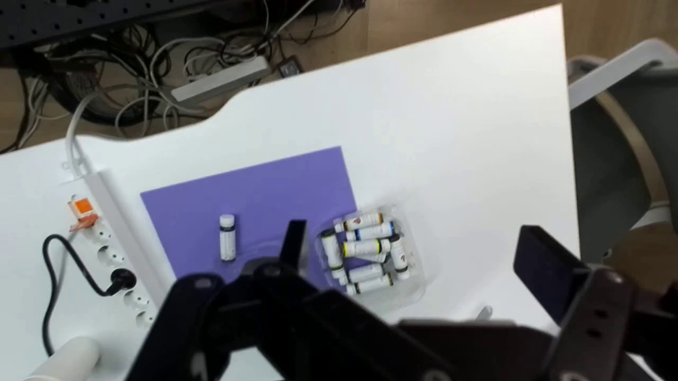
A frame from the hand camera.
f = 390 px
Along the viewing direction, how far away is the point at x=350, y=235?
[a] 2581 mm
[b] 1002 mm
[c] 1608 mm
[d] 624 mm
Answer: [d] 624 mm
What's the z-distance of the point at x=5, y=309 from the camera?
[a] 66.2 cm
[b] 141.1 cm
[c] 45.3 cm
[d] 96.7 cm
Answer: [a] 66.2 cm
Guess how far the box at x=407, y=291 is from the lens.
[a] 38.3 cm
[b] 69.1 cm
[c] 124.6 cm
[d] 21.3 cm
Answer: [b] 69.1 cm
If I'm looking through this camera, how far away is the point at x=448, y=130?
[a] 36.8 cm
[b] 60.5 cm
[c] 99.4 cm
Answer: [b] 60.5 cm
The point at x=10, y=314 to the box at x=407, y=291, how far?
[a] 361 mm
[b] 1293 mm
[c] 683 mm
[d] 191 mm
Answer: [c] 683 mm
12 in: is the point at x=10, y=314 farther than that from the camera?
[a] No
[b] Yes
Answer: [b] Yes
